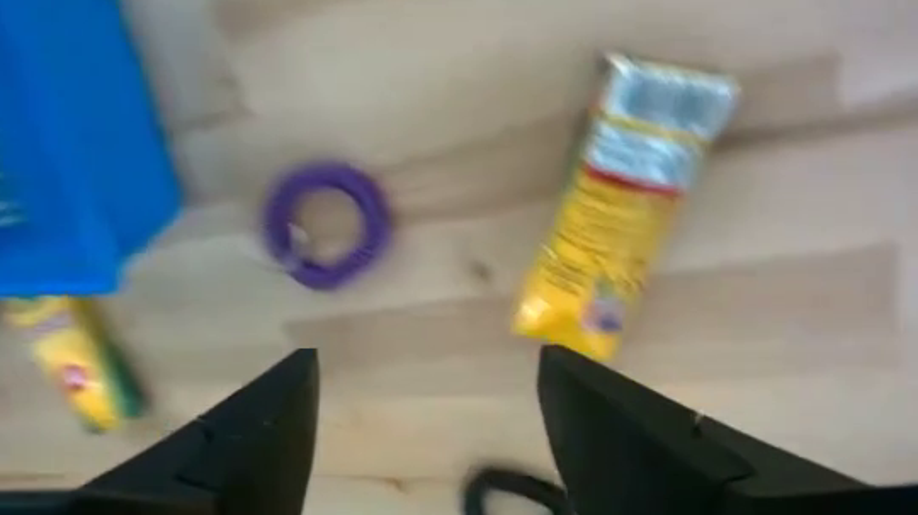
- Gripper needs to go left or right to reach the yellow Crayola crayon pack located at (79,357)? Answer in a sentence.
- The lateral correction needed for the yellow Crayola crayon pack located at (79,357) is to the left.
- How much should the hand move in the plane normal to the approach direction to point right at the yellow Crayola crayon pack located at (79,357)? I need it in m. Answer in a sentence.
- The in-plane displacement from the gripper axis to the yellow Crayola crayon pack located at (79,357) amounts to 0.168 m left and 0.078 m down.
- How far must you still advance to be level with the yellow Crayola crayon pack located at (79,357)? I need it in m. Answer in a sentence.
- The fingertips would come level with the yellow Crayola crayon pack located at (79,357) after a forward move of 0.150 m.
